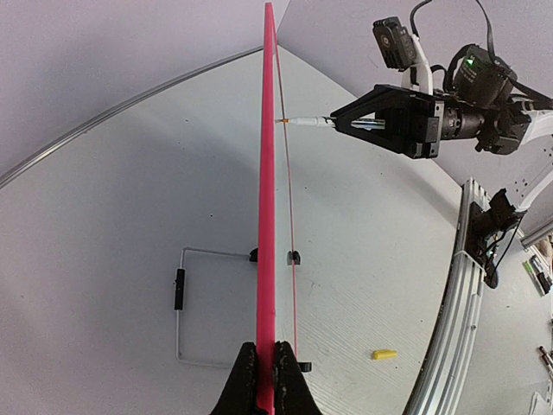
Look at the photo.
Of the two, the spot at pixel <494, 280> and the spot at pixel <93, 299>, the farther is the spot at pixel <494, 280>.
By my estimate, the spot at pixel <161, 395> is 11.1 inches from the camera.
The camera is separated from the spot at pixel <313, 28> by 30.3 inches.
Looking through the camera, the spot at pixel <342, 169> is about 23.2 inches away.
The spot at pixel <461, 351> sits 16.8 inches from the camera.
